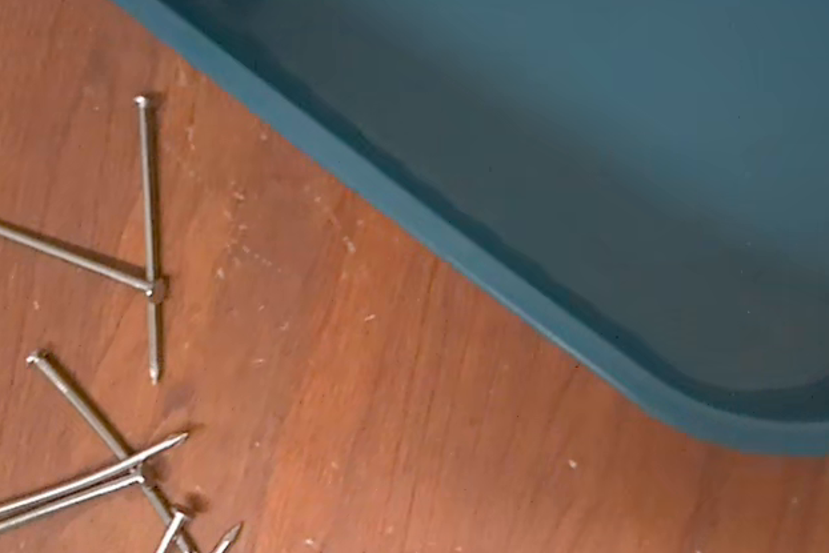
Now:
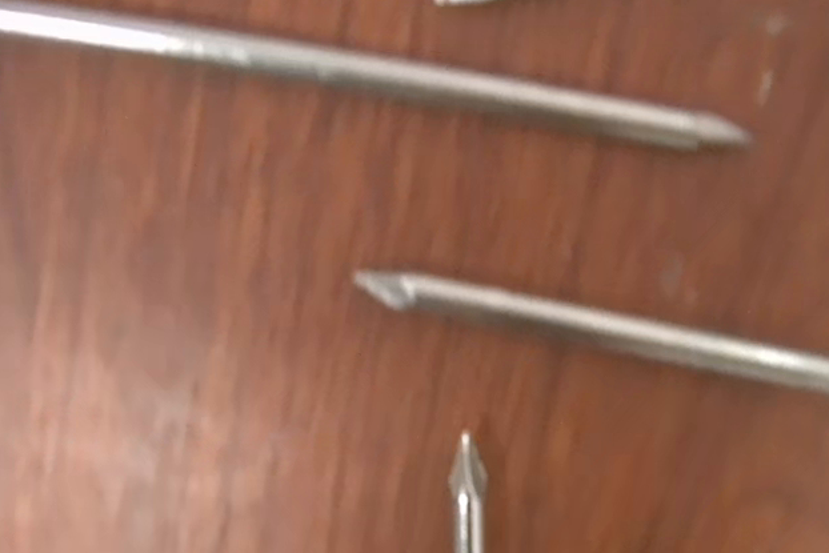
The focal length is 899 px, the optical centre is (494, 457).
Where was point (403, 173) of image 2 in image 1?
out of view
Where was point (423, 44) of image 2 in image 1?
out of view
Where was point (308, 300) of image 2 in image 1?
out of view
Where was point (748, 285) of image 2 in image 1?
out of view
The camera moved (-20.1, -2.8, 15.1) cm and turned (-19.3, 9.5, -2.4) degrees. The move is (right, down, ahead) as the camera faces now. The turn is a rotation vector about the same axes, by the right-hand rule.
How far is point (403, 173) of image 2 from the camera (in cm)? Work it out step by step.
Match in image 1: out of view, so can't triangulate
Depth by eye ≈ 7.7 cm
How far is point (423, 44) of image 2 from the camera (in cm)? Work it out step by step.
Match in image 1: out of view, so can't triangulate
Depth by eye ≈ 7.5 cm
